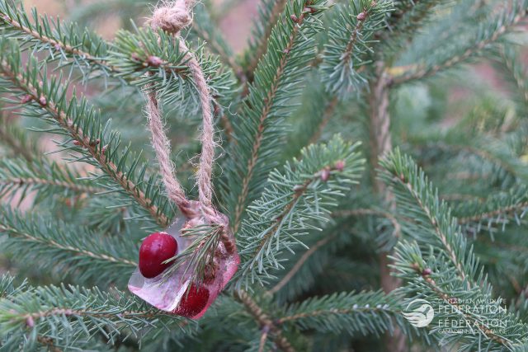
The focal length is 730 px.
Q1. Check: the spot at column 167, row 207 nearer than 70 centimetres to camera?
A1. yes

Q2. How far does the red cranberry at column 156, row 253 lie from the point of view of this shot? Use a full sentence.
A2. Looking through the camera, the red cranberry at column 156, row 253 is about 26.2 centimetres away.

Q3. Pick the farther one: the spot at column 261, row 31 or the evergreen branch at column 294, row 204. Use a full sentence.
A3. Comparing the spot at column 261, row 31 with the evergreen branch at column 294, row 204, the object at greater depth is the spot at column 261, row 31.

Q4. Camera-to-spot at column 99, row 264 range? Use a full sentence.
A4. Along the camera's viewing axis, the spot at column 99, row 264 is 32.6 centimetres out.

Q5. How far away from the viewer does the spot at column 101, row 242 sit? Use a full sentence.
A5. The distance between the camera and the spot at column 101, row 242 comes out to 32.4 centimetres.

